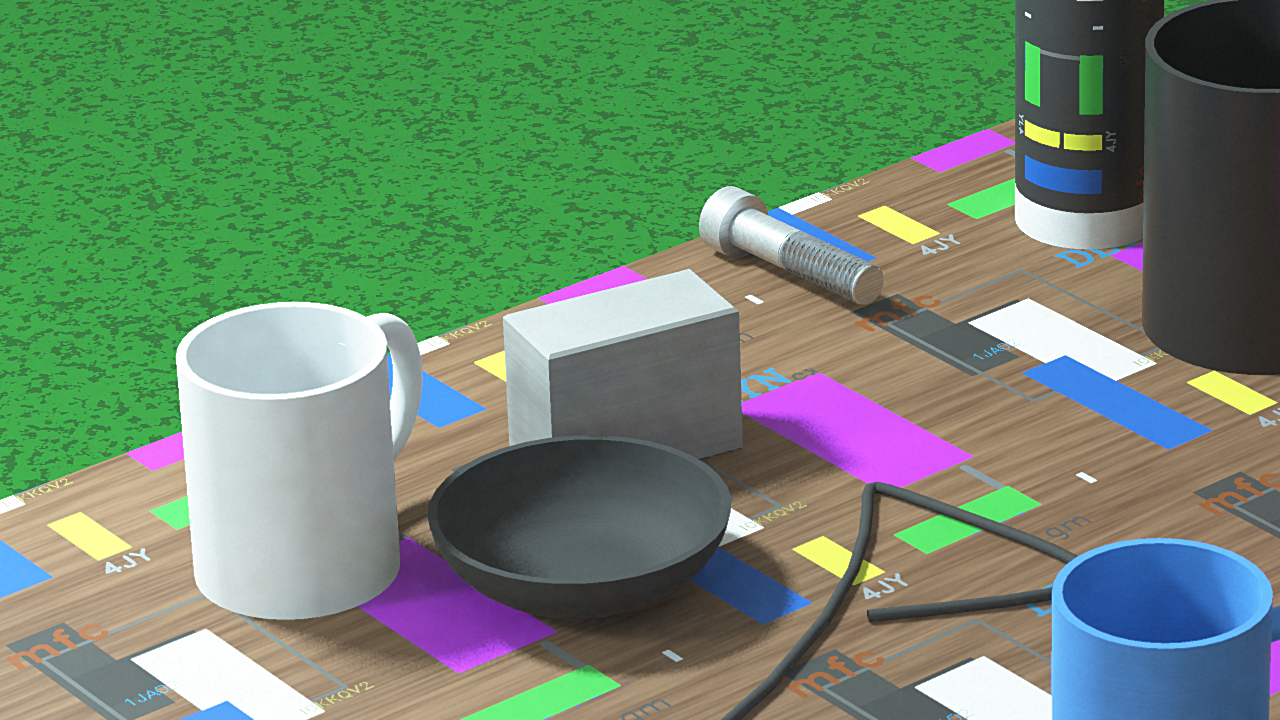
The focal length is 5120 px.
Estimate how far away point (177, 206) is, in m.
3.447
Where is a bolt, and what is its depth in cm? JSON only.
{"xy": [784, 246], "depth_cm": 188.9}
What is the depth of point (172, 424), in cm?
317.1
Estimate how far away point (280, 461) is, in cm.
166.5
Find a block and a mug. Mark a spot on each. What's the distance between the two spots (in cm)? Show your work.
Block: at (629, 367), depth ≈ 175.0 cm
Mug: at (295, 455), depth ≈ 166.5 cm
Gap across the image ≈ 11.2 cm
Depth gap = 175.0 - 166.5 = 8.5 cm
Distance = √(gap across the image² + depth gap²) = √(11.2² + 8.5²) = 14.1 cm
